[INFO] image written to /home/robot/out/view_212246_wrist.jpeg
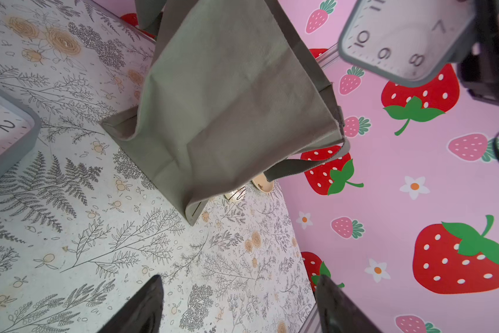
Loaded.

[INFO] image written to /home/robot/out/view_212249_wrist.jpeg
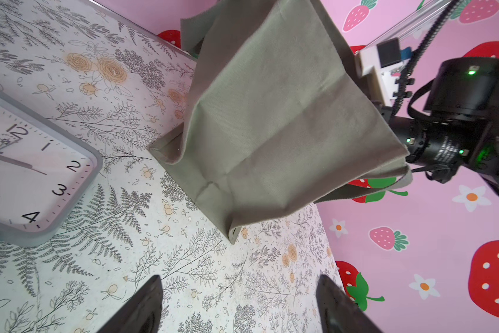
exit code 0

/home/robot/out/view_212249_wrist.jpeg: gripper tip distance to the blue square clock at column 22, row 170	255 mm
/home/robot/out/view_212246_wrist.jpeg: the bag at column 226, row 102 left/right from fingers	left: 21 mm
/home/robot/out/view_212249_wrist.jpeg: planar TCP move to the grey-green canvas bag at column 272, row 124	right: 38 mm / up: 24 mm
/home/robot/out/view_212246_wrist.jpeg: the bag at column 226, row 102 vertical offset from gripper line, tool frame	up: 44 mm
